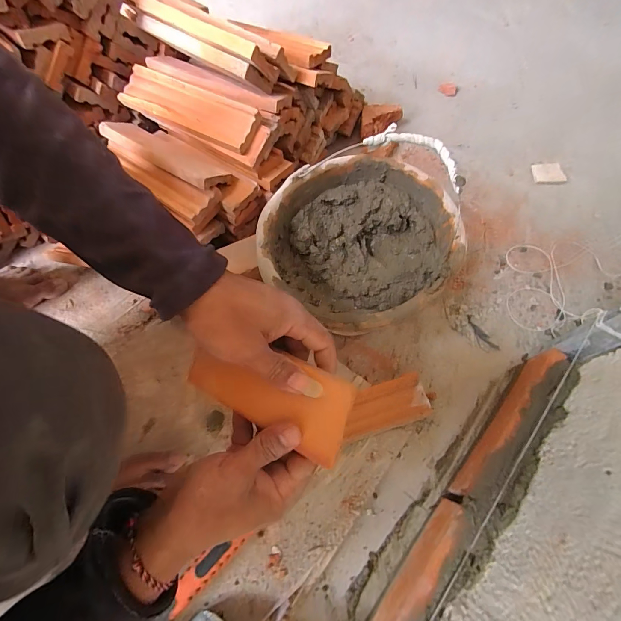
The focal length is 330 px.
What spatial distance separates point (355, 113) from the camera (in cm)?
66.4

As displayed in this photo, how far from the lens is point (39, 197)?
207 mm

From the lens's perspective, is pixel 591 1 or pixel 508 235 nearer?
pixel 508 235

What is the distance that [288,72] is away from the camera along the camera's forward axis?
18.53 inches

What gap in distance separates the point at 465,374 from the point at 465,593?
0.864ft

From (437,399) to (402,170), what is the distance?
1.071ft

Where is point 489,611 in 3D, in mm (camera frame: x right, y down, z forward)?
(151, 254, 278)

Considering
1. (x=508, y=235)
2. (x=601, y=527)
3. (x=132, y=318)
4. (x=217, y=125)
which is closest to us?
(x=601, y=527)

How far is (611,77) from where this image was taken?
0.759 m

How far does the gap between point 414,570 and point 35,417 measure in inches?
15.68

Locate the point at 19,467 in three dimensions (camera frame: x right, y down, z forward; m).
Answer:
(-0.115, 0.062, 0.131)

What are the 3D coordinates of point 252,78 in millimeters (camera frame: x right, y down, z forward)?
(-79, -319, 451)

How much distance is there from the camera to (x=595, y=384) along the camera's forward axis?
36.2 centimetres

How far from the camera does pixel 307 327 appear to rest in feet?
0.832

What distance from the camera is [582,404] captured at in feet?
1.188

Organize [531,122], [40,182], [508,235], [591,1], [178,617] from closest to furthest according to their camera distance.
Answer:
[40,182], [178,617], [508,235], [531,122], [591,1]

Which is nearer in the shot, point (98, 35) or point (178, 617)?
point (178, 617)

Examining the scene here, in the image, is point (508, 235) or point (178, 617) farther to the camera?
point (508, 235)

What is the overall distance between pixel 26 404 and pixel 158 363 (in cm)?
39.2

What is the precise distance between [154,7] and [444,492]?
78.0cm

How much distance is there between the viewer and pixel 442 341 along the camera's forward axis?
516 millimetres

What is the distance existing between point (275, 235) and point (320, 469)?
312 mm

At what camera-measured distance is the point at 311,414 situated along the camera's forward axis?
0.248 m
